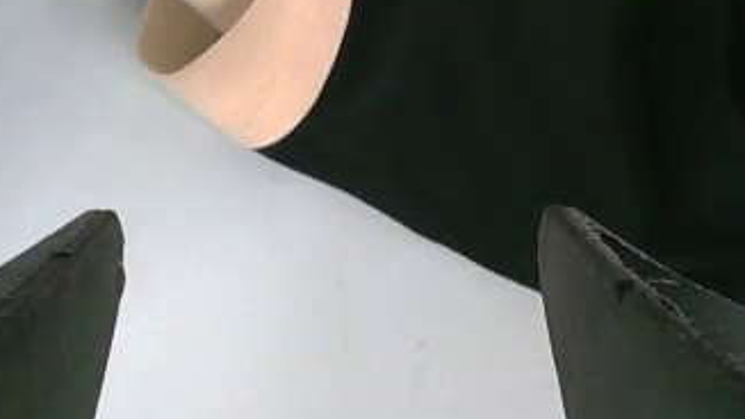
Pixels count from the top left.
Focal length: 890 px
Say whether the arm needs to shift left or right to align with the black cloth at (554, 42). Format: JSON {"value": "right"}
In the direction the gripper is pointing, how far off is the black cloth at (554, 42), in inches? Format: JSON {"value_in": 4.1}
